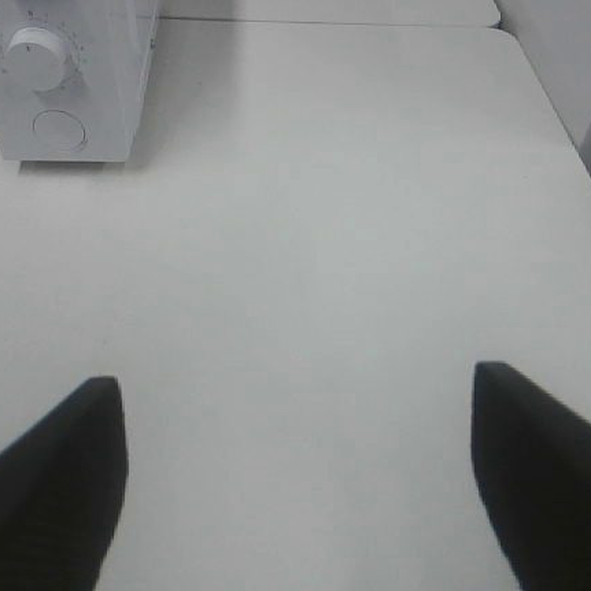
Give the vertical distance between the gripper's pointing direction and the microwave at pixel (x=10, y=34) in the hand-mounted camera view. Measure in meters. Roughly is fine. Answer: up 0.04
How far forward until the jaws are level with the microwave (meters)? Roughly is fine. Number only. Answer: 0.35
How far should the hand move laterally to line up with the round button at pixel (x=59, y=130) (meters)? Roughly is fine. Answer: left 0.16
What left-right shift would put the TCP in line with the microwave (meters)? Roughly is fine. Answer: left 0.17
